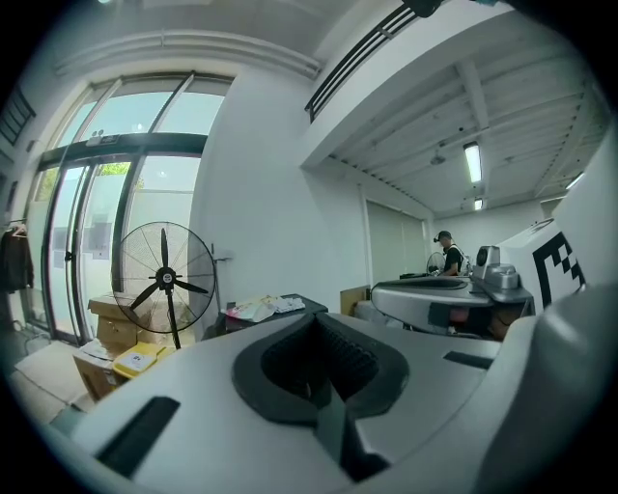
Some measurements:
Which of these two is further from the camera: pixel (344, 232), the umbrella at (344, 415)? Umbrella not found
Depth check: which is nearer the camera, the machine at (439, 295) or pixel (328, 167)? The machine at (439, 295)
